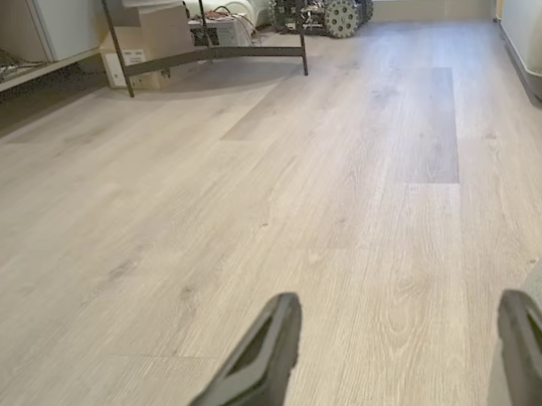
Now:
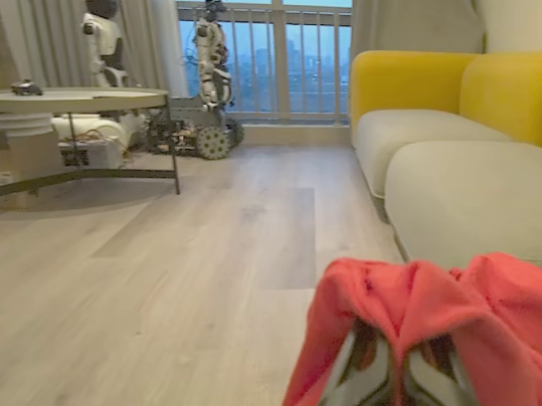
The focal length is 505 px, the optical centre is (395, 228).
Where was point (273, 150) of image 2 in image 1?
[404, 27]
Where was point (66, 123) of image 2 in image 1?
[196, 0]
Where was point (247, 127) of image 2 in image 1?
[377, 1]
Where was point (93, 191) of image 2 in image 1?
[222, 71]
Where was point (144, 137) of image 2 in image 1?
[272, 15]
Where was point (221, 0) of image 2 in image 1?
out of view
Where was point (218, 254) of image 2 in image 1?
[348, 139]
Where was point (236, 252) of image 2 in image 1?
[368, 138]
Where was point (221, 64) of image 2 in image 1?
out of view
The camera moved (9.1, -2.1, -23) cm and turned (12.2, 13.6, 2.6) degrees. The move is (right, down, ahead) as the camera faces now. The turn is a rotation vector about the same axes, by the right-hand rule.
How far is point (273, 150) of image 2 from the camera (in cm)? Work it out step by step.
Same point in image 1: (404, 27)
Lens distortion: small
With the camera's turn undone = (404, 27) rotated by (-12.2, -13.6, -2.6) degrees = (278, 143)
Parallax in y = 143 − 150 = -7 px, too small to triangulate
Estimated depth ≈ 351.1 cm
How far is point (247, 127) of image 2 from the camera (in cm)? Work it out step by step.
Same point in image 1: (377, 1)
Lens distortion: small
With the camera's turn undone = (377, 1) rotated by (-12.2, -13.6, -2.6) degrees = (251, 119)
Parallax in y = 119 − 127 = -8 px, too small to triangulate
Estimated depth ≈ 376.5 cm
